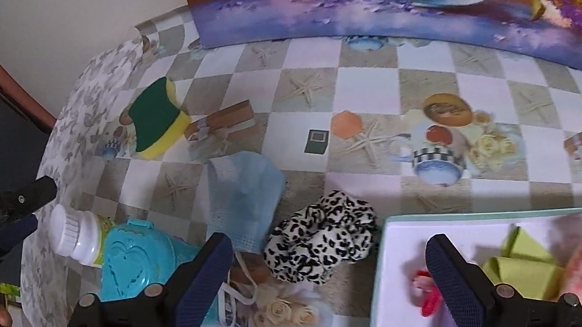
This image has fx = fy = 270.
Seen by the camera, which item is not farther right, the light blue face mask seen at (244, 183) or the leopard-print scrunchie? the light blue face mask
Mirror the photo across its vertical centre line. From the light blue face mask, which way is the leopard-print scrunchie now, left or right? left
If this photo were printed across a two-page spread, which page would the lime green cloth seen at (526, 266) be on, left or right? right
